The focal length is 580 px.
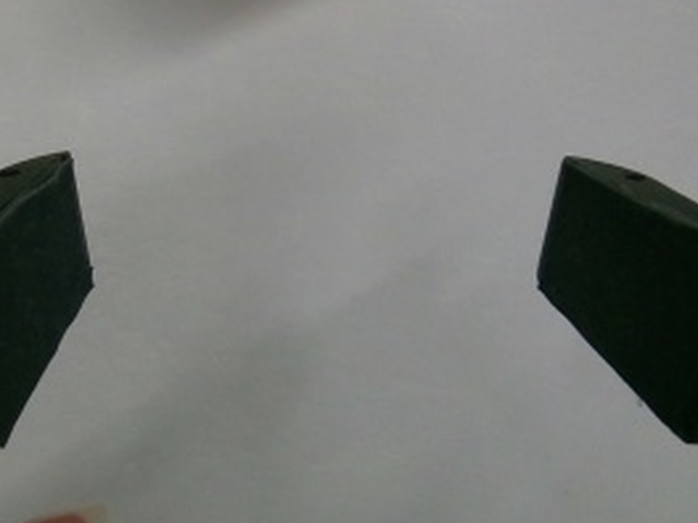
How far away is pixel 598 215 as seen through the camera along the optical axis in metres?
0.090

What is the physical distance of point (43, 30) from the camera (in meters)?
0.186

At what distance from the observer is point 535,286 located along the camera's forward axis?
0.161 metres

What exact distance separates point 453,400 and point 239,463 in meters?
0.053

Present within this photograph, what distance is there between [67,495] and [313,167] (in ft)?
0.351

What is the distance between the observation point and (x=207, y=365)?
13.7 cm

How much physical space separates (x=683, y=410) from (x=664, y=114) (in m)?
0.151

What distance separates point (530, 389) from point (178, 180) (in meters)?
0.109

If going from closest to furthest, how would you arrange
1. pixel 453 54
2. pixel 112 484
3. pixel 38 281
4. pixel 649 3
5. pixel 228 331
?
1. pixel 38 281
2. pixel 112 484
3. pixel 228 331
4. pixel 453 54
5. pixel 649 3

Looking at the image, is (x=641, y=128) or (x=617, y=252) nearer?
(x=617, y=252)

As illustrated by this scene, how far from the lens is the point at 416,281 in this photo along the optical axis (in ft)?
0.513

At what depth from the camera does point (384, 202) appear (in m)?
0.168

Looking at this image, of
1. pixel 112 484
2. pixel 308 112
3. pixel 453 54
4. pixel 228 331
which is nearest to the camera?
pixel 112 484

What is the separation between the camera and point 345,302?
0.151 metres

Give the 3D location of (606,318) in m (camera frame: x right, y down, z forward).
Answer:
(0.038, 0.008, 0.090)

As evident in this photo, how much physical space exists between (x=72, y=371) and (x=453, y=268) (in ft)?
0.332

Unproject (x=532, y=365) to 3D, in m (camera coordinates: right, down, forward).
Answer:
(0.045, 0.026, 0.149)

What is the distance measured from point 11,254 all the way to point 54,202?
0.54 inches

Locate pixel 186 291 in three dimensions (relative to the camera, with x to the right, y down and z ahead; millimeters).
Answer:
(-42, 8, 146)

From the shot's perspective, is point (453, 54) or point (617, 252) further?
point (453, 54)

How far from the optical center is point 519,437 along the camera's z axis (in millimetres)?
140

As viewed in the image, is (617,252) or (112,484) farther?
(112,484)

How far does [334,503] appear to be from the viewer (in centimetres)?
12.6
